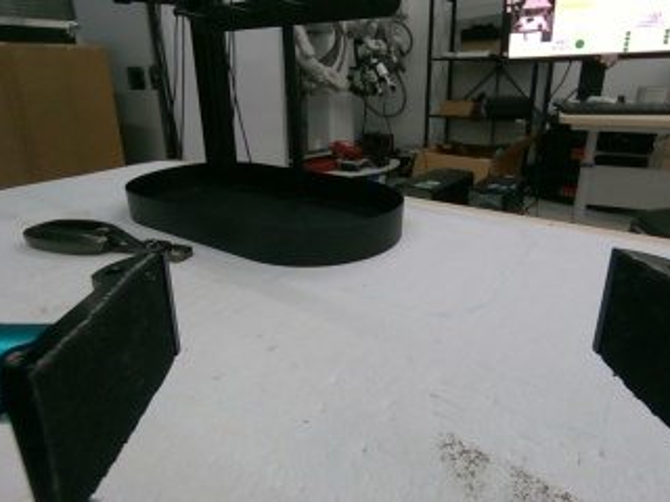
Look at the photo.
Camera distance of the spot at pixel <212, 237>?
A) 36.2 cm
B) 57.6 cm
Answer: A)
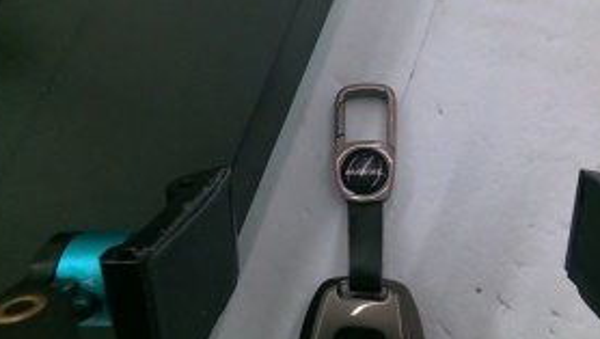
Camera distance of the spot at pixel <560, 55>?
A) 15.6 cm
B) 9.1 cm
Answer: A)
